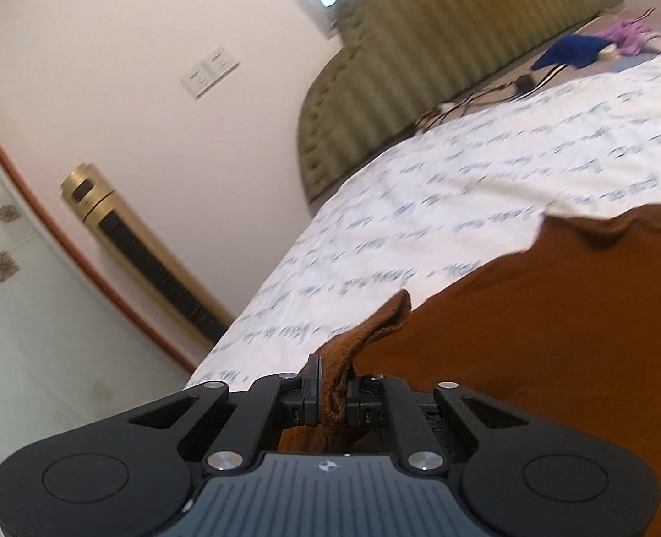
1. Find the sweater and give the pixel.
[537, 341]
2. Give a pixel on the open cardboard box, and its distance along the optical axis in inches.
I'd need a view that shows the open cardboard box, and this one doesn't.
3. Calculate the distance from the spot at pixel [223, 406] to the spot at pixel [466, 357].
approx 8 in
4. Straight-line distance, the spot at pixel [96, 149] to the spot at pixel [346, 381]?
Estimated: 47 in.
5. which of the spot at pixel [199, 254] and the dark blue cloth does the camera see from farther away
The spot at pixel [199, 254], it's more distant.
